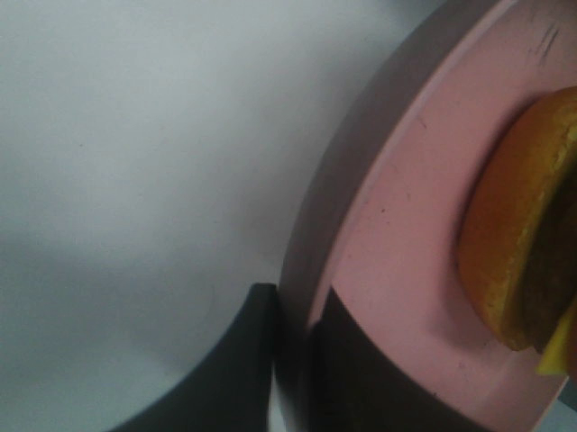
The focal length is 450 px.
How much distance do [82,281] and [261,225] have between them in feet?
0.269

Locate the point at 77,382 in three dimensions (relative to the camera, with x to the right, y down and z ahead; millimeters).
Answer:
(-91, 80, 197)

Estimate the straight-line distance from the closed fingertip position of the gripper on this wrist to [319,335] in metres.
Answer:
0.032

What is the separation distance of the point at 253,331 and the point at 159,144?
4.42 inches

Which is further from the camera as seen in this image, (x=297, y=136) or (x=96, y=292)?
(x=297, y=136)

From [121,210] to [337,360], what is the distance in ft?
0.424

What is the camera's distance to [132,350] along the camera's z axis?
0.677 feet

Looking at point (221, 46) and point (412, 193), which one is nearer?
point (412, 193)

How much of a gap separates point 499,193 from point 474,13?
0.223 ft

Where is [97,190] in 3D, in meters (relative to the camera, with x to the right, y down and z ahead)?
(-0.073, -0.003, 0.174)

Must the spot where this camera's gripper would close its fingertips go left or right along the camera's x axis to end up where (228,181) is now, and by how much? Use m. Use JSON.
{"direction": "left", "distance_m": 0.027}

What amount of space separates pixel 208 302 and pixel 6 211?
0.096 meters

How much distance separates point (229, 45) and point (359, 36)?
6.7 cm

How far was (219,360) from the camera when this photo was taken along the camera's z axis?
0.079 m

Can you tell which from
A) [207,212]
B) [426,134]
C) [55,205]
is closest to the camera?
[426,134]

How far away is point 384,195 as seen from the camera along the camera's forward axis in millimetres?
118

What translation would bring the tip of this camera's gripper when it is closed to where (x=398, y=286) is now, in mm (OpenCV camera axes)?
(32, -5, 13)

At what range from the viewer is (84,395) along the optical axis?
0.201 meters

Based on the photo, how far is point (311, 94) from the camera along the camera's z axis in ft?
0.690

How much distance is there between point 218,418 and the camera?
0.061 m

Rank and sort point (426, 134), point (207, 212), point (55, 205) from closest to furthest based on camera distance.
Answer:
point (426, 134), point (55, 205), point (207, 212)

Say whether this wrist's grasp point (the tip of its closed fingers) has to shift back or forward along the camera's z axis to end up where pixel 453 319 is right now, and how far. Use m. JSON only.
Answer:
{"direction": "forward", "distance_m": 0.030}

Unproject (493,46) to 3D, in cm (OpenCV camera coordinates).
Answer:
(5.2, -3.8, 11.4)

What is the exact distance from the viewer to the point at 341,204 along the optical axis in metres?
0.083

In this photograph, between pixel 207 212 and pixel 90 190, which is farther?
pixel 207 212

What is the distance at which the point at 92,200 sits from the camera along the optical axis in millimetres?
174

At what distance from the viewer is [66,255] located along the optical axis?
17.6 cm
